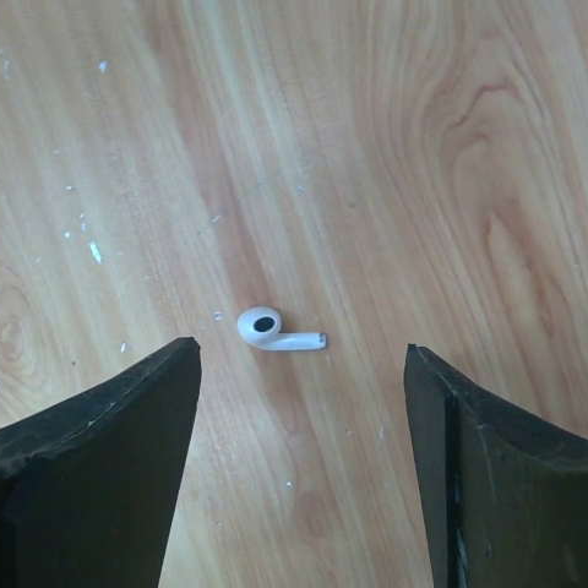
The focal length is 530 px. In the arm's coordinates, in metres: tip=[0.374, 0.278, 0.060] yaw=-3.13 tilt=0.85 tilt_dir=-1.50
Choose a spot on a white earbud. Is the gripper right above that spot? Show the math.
White earbud: pixel (259, 324)
Going straight down, the gripper lands at: (314, 336)
Offset right in the image ≈ -0.019 m
Offset up in the image ≈ 0.005 m
Image right, in the arm's axes = (cos(yaw), sin(yaw)) = (cos(-3.13), sin(-3.13)) = (-1.000, -0.012)
Image up, in the arm's axes = (-sin(yaw), cos(yaw)) = (0.012, -1.000)
Move = offset right × image right + offset up × image up = -0.019 × (-1.000, -0.012) + 0.005 × (0.012, -1.000) = (0.019, -0.005) m
Target = tip + move = (0.374, 0.278) + (0.019, -0.005) = (0.393, 0.273) m
Length of the move = √(0.019² + (-0.005)²) = 0.01965 m
Lined up (within 0.02 m)? 0.01965 < 0.02, so yes
